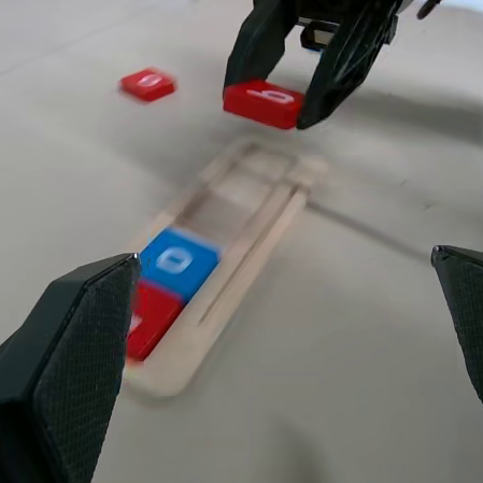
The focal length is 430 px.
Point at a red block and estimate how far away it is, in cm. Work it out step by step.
Location: (261, 101)
Edges: (225, 89), (298, 113)
Apparent size = sqrt((298 - 225)^2 + (113 - 89)^2) = 77 px
Real size ≈ 3.2 cm
Distance = focal length * real size / apparent size = 430 * 3.2 / 77 = 17.9 cm
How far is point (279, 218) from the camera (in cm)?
21.9
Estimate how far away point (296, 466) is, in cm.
13.7
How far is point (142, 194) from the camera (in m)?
0.23
